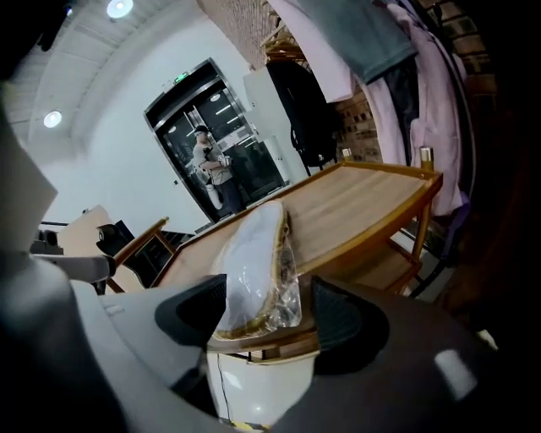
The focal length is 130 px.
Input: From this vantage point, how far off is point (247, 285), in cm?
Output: Estimated at 12.6 cm.
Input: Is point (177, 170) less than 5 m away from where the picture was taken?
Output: yes
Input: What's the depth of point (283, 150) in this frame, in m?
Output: Depth: 1.563 m.
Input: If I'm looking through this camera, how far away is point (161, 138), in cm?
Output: 219.5 cm, roughly.
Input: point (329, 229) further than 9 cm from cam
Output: yes
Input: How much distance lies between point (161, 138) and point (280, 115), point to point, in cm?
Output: Straight line: 278.5 cm.
